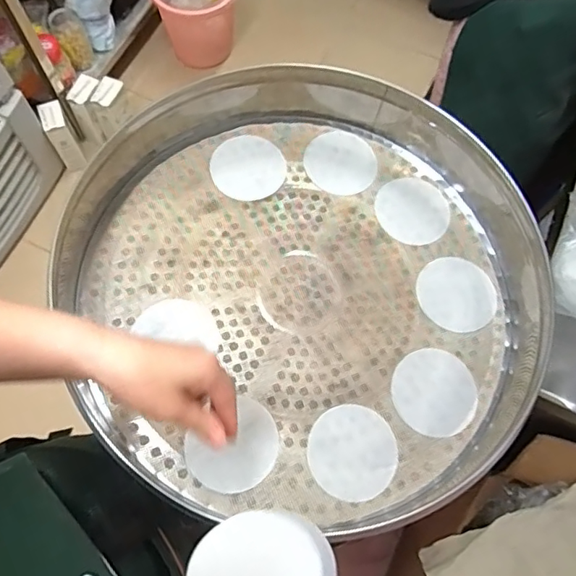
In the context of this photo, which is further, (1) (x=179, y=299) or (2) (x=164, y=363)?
(1) (x=179, y=299)

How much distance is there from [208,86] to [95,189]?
18.4 cm

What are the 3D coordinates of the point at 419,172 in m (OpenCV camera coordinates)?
(0.174, -0.153, 0.678)

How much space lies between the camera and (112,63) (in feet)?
5.319

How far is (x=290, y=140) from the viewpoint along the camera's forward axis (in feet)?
2.215

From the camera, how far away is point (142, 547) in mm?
426

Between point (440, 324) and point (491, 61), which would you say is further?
point (491, 61)

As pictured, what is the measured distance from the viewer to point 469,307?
1.951ft

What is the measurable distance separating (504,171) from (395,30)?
138.3 cm

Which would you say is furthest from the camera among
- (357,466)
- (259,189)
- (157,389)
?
(259,189)

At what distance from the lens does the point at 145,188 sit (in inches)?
24.81

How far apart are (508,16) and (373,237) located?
31.6 cm

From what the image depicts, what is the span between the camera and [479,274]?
61.3cm

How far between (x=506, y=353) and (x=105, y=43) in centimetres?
151.6

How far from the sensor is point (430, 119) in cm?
61.4

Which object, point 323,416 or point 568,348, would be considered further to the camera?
point 568,348

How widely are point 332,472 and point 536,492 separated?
403 millimetres

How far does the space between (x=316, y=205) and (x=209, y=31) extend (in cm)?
123.1

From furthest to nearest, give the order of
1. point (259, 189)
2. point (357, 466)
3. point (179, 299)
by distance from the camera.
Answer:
point (259, 189) → point (179, 299) → point (357, 466)

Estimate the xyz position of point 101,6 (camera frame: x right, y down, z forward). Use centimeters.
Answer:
(-54.2, -81.9, 148.5)

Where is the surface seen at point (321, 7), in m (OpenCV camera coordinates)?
(0.121, -1.007, 1.835)

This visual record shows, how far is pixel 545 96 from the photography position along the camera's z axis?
0.661 m

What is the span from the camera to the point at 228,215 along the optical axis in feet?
2.073
